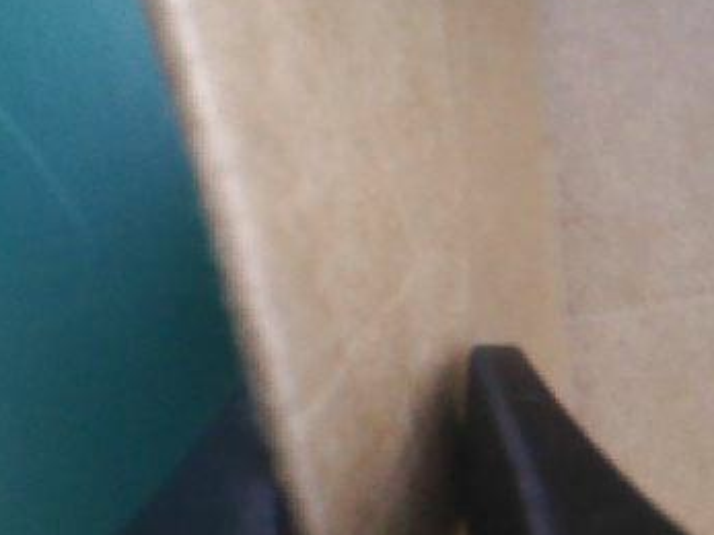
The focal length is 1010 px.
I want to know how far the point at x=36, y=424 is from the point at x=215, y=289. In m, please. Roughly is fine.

~0.05 meters

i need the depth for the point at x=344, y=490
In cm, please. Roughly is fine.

Roughly 9 centimeters.

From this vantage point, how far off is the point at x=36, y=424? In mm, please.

About 220 millimeters from the camera.

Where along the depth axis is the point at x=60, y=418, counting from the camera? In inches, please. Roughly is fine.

I'd say 9 inches.

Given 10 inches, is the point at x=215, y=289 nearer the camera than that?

yes

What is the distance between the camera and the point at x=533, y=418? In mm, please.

About 98 millimeters from the camera.

